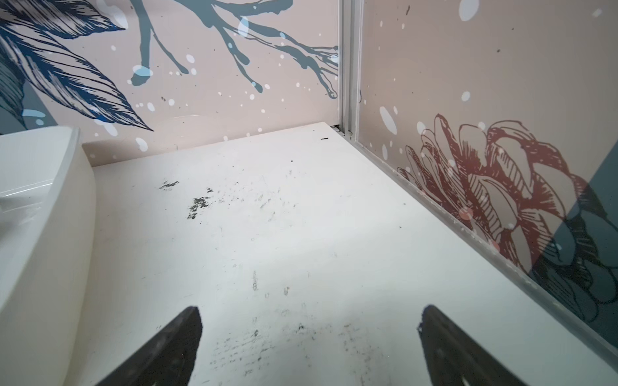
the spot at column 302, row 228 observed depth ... 27 cm
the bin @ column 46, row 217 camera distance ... 16 cm
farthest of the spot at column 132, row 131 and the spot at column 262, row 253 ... The spot at column 132, row 131
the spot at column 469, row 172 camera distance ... 28 cm
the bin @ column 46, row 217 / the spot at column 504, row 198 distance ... 42 cm
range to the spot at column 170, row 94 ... 44 cm
